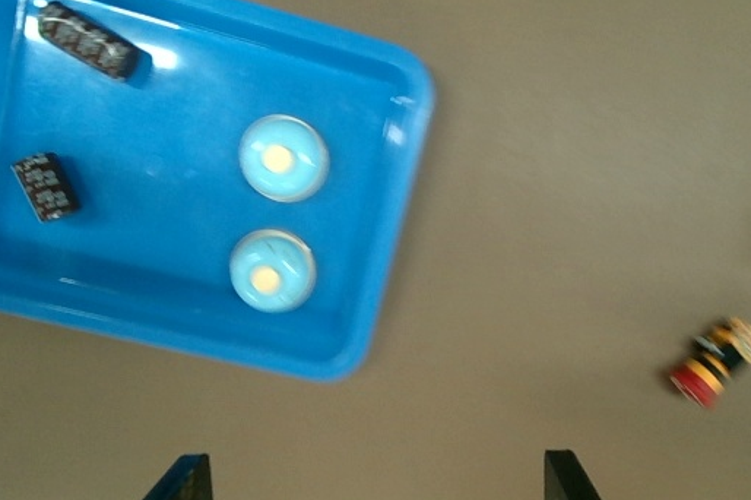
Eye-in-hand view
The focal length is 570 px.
If I wanted my jaws lined up with the tray @ column 135, row 268, how far would I slide sideways?
Left: 21.2 cm.
Up or down in my own frame, to aim at the tray @ column 135, row 268?
Up.
How far does the hand have to reach forward to get level with the tray @ column 135, row 268?
29.5 cm.
